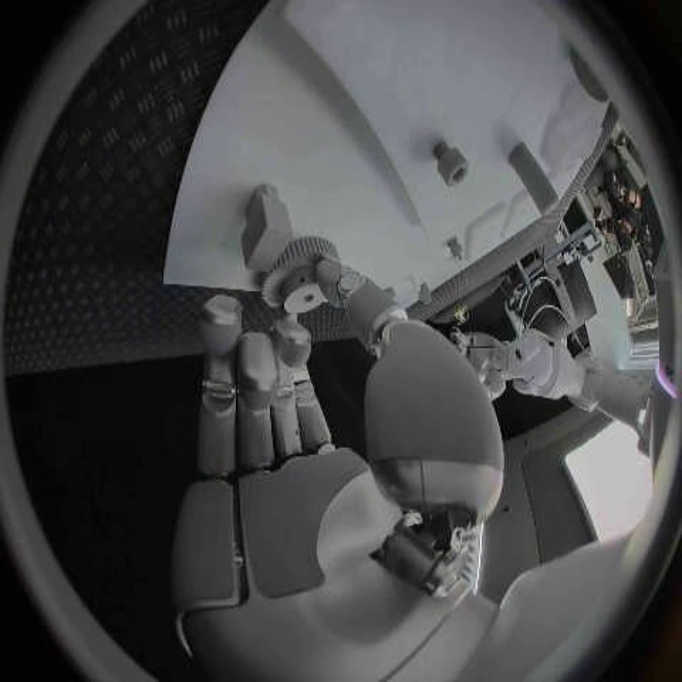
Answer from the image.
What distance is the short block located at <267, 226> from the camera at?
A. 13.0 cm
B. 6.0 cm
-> B. 6.0 cm
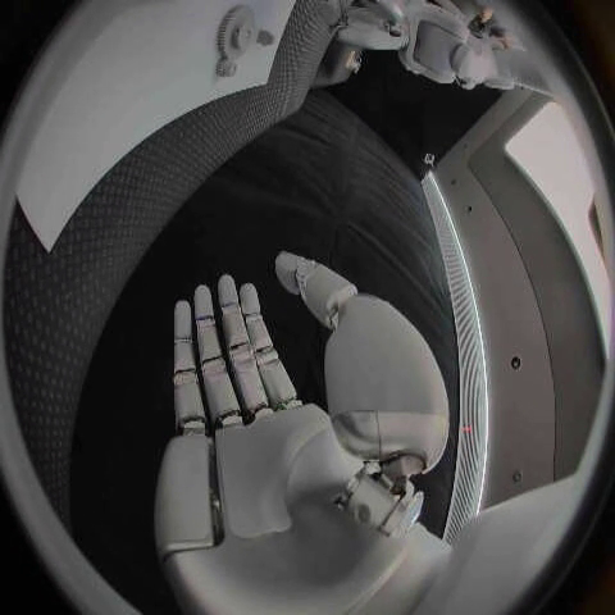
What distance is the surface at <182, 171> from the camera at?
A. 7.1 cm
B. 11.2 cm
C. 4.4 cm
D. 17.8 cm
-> D. 17.8 cm
